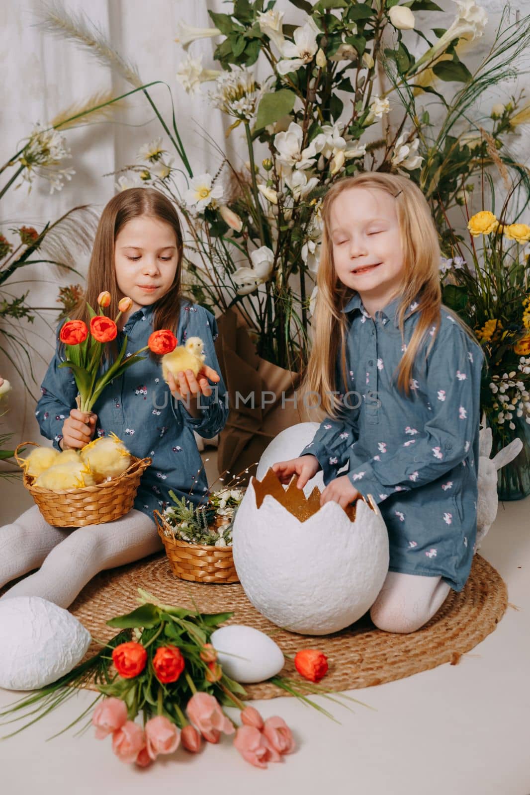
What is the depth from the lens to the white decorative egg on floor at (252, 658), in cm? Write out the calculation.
Edges: (216, 654), (283, 654)
True span parallel to the image plane ≈ 10.2 cm
Span in pixels = 283 - 216 = 67 px
Focal length ≈ 760 px
Distance from the camera = focal length * true span / span in pixels = 760 * 10.2 / 67 = 115.7 cm
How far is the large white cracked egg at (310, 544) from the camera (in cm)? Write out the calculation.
Edges: (316, 485), (316, 635)
True span parallel to the image plane ≈ 24.8 cm
Span in pixels = 635 - 485 = 150 px
Distance from the camera = focal length * true span / span in pixels = 760 * 24.8 / 150 = 125.7 cm
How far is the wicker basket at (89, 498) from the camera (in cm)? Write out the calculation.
Edges: (15, 451), (145, 470)
True span parallel to the image plane ≈ 26.1 cm
Span in pixels = sqrt((145 - 15)^2 + (470 - 451)^2) = 131 px
Distance from the camera = focal length * true span / span in pixels = 760 * 26.1 / 131 = 151.4 cm
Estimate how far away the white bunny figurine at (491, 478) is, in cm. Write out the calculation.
Edges: (518, 438), (476, 550)
True span parallel to the image plane ≈ 24.8 cm
Span in pixels = sqrt((518 - 476)^2 + (550 - 438)^2) = 120 px
Distance from the camera = focal length * true span / span in pixels = 760 * 24.8 / 120 = 157.1 cm
